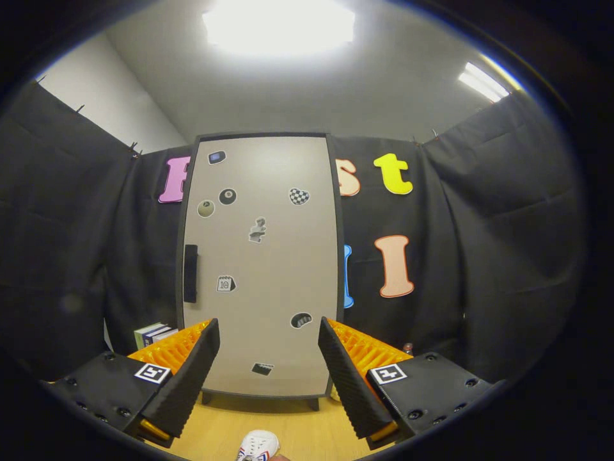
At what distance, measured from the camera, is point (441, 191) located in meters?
0.928

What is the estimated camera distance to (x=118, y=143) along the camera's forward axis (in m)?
0.890

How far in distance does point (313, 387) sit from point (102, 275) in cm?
121.5

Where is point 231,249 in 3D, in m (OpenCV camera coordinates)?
(-0.170, 0.049, 0.449)

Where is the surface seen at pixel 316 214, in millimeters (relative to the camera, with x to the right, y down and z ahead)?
(22, -41, 478)

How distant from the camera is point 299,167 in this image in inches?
19.72

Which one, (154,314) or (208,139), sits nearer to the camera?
(208,139)

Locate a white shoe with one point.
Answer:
(258, 444)

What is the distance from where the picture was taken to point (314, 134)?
0.529 metres

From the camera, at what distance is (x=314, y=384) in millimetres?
403

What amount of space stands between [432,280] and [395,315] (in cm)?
26.0

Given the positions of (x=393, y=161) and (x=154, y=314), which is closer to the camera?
(x=154, y=314)

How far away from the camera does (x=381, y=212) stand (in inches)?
39.77

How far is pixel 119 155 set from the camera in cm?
91.1

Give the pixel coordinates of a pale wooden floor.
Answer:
(218, 429)

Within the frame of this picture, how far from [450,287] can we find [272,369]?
0.868 meters

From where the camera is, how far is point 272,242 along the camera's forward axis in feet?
1.507

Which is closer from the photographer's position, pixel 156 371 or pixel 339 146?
pixel 156 371

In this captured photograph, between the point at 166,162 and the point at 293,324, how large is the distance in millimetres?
1197

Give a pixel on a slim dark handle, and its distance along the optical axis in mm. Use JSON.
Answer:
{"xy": [190, 274], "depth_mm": 413}
